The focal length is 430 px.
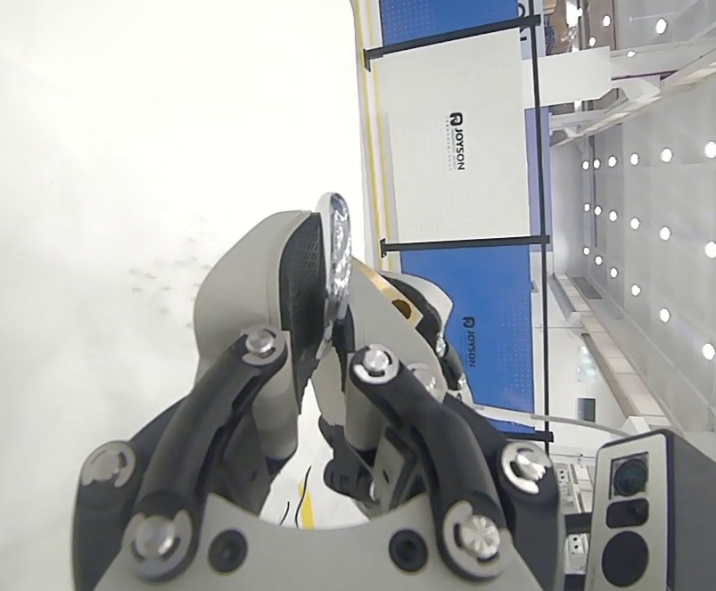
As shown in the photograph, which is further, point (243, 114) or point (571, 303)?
point (571, 303)

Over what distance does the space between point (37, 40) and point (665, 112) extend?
21.419 feet

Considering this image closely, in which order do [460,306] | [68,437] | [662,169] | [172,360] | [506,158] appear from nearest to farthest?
[68,437] < [172,360] < [506,158] < [460,306] < [662,169]

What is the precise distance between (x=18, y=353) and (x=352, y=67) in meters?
0.560

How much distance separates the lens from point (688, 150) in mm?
4766

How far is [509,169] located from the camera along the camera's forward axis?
8.588 feet

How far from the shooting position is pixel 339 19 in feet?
1.736

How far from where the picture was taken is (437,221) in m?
2.828

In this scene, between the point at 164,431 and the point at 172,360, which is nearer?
the point at 164,431

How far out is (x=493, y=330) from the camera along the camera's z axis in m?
2.916

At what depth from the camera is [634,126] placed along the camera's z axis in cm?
553.1

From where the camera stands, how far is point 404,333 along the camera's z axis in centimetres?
11.1

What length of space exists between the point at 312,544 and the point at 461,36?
2998mm

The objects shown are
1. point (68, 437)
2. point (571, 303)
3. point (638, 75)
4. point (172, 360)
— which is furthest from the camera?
point (571, 303)

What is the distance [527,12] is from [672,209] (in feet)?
13.143

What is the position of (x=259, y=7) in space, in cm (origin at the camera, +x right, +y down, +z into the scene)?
(-8.5, -25.0, 34.0)

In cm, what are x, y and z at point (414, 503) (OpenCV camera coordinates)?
(0.9, 3.4, 7.2)

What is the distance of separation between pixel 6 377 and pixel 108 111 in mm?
138

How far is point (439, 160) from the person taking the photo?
271.5 centimetres

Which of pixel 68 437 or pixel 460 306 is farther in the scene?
pixel 460 306

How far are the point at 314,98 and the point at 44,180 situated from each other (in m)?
0.344

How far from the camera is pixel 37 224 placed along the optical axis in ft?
0.574

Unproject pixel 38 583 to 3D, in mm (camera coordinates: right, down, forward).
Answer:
(-146, 133, 188)
